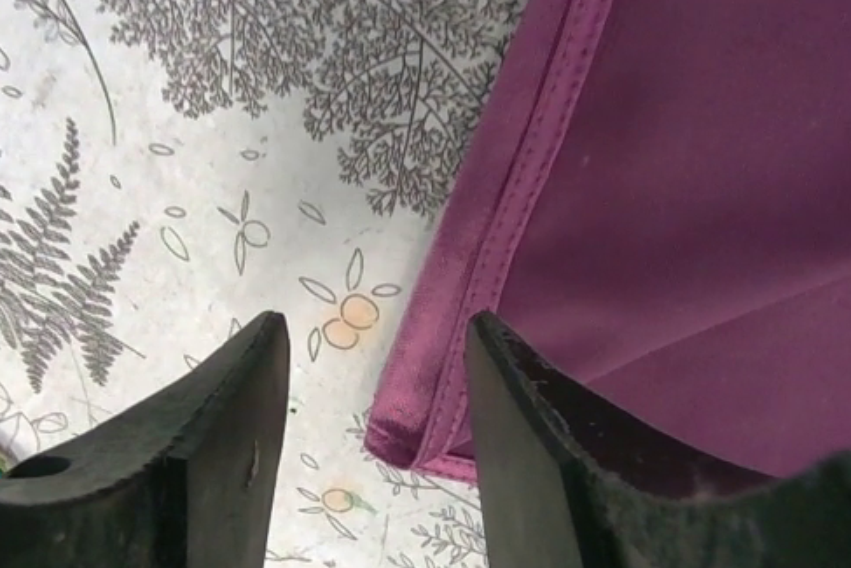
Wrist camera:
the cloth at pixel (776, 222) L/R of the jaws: right
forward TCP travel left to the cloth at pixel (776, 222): 0.02 m
